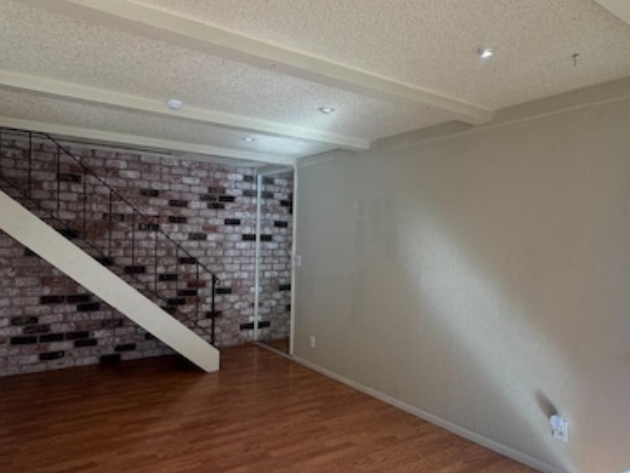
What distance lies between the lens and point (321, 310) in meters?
4.96

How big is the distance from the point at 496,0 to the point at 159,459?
3.21 metres

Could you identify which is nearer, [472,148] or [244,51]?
[244,51]

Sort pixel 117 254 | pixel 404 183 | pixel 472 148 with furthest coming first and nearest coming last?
pixel 117 254
pixel 404 183
pixel 472 148

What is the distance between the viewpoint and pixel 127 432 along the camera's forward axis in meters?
3.28

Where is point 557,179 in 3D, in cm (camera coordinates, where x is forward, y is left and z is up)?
(274, -156, 36)

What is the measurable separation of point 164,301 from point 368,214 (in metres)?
2.83

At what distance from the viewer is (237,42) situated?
6.64 feet

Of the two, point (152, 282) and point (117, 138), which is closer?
point (117, 138)

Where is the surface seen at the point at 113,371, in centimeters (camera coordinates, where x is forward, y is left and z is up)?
(480, 223, -150)

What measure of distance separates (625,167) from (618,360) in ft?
3.61

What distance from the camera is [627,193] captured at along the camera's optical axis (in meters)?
2.41

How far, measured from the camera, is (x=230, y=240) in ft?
19.2

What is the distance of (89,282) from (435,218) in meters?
3.30

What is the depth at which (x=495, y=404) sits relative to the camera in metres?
3.08

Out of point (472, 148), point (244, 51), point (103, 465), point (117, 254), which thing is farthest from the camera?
point (117, 254)

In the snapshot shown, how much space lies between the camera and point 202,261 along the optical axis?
567cm

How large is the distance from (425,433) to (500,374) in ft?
2.55

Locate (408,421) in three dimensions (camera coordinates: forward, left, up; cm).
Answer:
(358, -78, -155)

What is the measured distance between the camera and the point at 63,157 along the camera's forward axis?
4.81 meters

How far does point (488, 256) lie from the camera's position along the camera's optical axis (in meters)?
3.14

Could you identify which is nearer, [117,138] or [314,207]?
[117,138]

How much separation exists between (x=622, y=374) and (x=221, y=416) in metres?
2.88
